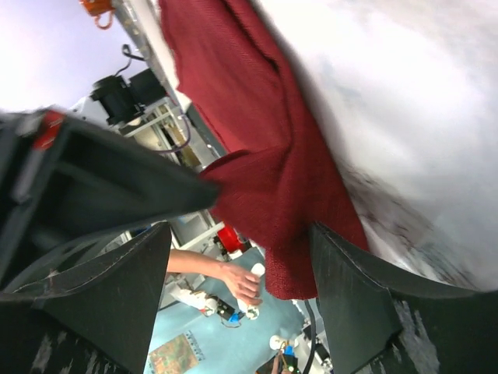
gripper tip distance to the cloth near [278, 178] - 0.031 metres
